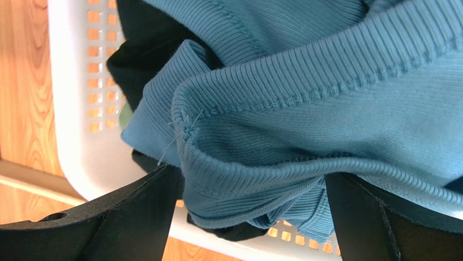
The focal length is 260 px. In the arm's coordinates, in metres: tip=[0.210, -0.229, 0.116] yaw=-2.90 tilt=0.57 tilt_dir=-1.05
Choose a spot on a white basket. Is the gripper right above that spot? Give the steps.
White basket: pixel (100, 167)
Going straight down, the gripper lands at: (253, 168)
Error right in the picture ≈ -0.114 m
Error up in the picture ≈ -0.016 m
Picture right, in the arm's axes = (cos(yaw), sin(yaw)) = (cos(-2.90), sin(-2.90)) = (-0.971, -0.239)
Picture up, in the arm's axes = (-sin(yaw), cos(yaw)) = (0.239, -0.971)
Move = error right · picture right + error up · picture up = -0.114 · (-0.971, -0.239) + (-0.016) · (0.239, -0.971) = (0.107, 0.043) m
Target = tip + move = (0.210, -0.229) + (0.107, 0.043) = (0.317, -0.186) m
Length of the move = √(0.107² + 0.043²) = 0.115 m
Lined up (within 0.02 m)? 0.115 ≥ 0.02, so no
